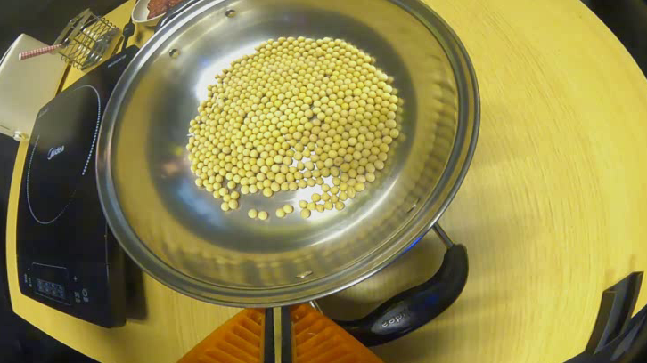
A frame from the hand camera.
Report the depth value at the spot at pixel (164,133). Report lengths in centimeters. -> 20.8 cm.
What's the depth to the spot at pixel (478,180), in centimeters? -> 19.1 cm.
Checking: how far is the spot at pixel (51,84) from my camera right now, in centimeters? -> 33.2 cm.
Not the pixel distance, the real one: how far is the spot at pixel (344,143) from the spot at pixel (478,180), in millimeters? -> 106 mm.
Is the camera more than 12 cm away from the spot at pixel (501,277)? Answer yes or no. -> Yes.
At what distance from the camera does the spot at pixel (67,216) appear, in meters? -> 0.206 m.
